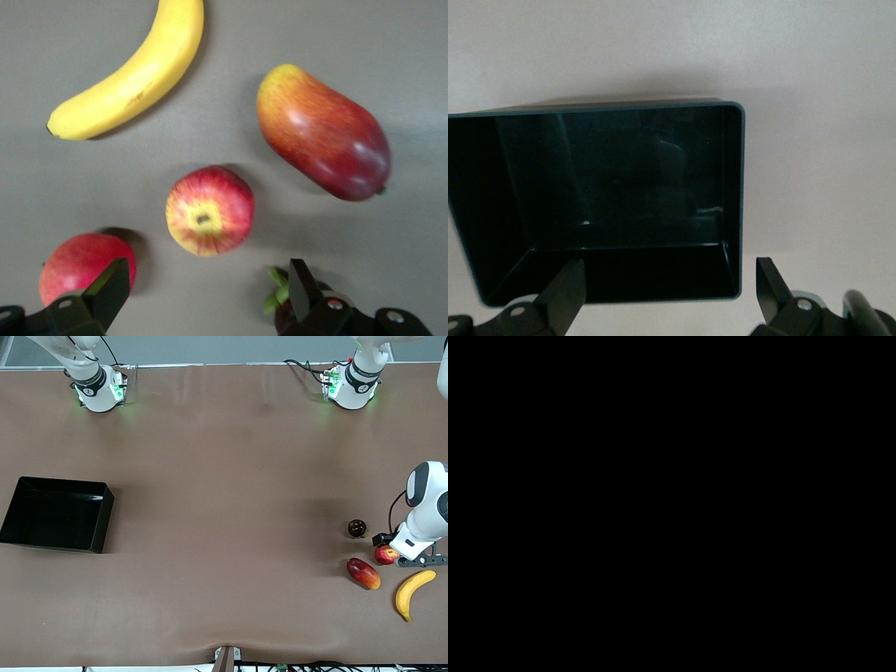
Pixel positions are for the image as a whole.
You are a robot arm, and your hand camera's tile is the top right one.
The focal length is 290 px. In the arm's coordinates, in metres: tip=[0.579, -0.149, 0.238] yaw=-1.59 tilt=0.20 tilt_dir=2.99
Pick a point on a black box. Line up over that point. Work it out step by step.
Black box: pixel (599, 202)
Where the gripper would land: (684, 147)
Error right in the image ≈ -0.123 m
Error up in the image ≈ -0.079 m
Image right, in the arm's axes = (cos(yaw), sin(yaw)) = (cos(-1.59), sin(-1.59)) = (-0.019, -1.000)
Image up, in the arm's axes = (-sin(yaw), cos(yaw)) = (1.000, -0.019)
Move = error right * image right + error up * image up = -0.123 * (-0.019, -1.000) + (-0.079) * (1.000, -0.019) = (-0.077, 0.125) m
New position = tip + move = (0.579, -0.149) + (-0.077, 0.125) = (0.502, -0.024) m
Length of the move = sqrt((-0.077)^2 + 0.125^2) = 0.147 m
Lined up to begin with (within 0.02 m)? 0.147 >= 0.02, so no
